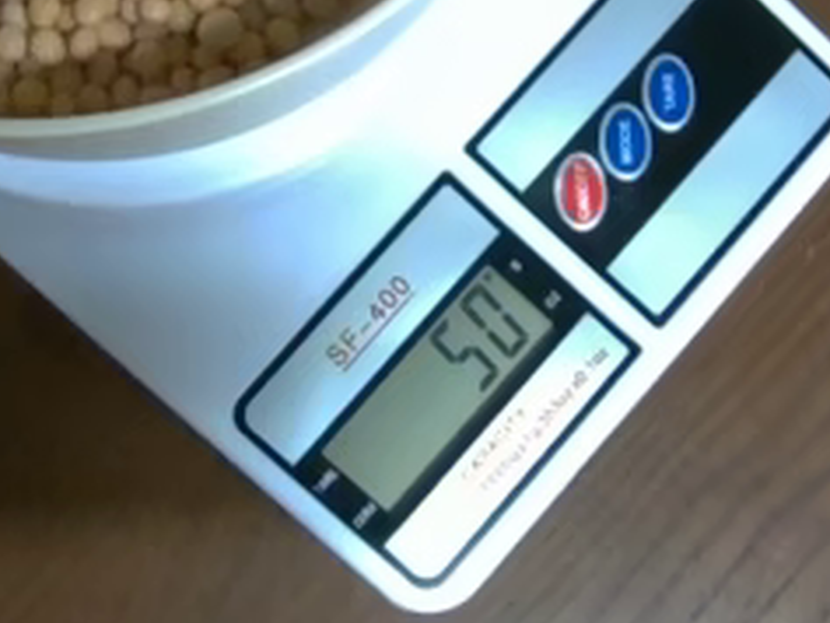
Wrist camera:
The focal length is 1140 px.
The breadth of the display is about 1.8 cm.
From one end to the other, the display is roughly 5.2 cm.
